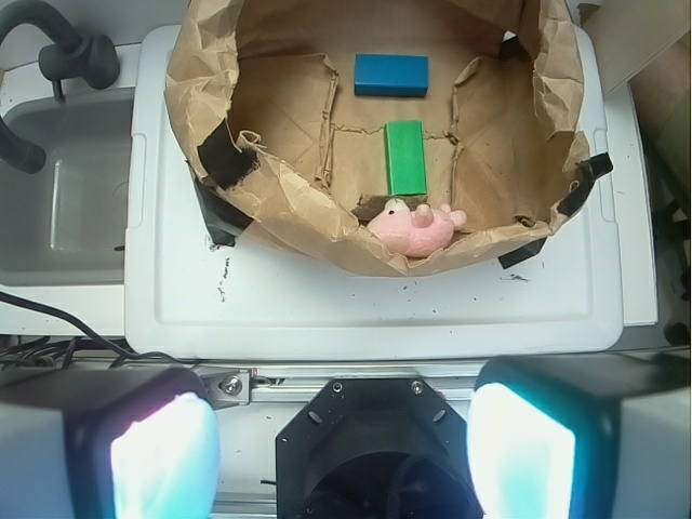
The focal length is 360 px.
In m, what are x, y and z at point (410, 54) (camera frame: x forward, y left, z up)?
(0.301, -0.071, 0.183)

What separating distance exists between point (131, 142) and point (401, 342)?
11.41 inches

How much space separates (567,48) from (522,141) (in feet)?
0.346

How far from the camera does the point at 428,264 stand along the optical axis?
165 mm

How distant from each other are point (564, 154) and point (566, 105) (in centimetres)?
3.1

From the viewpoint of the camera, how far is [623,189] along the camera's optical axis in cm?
29.1

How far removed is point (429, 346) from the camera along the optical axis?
284 mm

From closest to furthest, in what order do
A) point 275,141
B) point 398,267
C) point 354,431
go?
point 398,267
point 354,431
point 275,141

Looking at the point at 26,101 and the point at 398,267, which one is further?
the point at 26,101

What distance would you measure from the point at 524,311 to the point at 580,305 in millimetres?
48

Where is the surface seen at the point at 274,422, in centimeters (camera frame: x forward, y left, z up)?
(28.5, 4.4, -12.7)

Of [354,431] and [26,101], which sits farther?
[26,101]

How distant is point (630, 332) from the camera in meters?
0.281

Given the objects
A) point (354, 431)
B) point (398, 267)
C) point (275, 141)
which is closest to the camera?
point (398, 267)

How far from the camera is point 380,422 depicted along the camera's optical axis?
24.3 cm

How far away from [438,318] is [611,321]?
147 millimetres

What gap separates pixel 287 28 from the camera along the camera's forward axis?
29.1 centimetres

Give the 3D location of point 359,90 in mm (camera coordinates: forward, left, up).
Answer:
(296, -26, 147)

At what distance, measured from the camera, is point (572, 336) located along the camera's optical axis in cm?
28.0

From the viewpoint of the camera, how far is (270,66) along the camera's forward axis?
302 millimetres

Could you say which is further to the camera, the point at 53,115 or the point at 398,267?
the point at 53,115

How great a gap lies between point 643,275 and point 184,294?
15.37 inches

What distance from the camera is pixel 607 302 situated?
282 mm
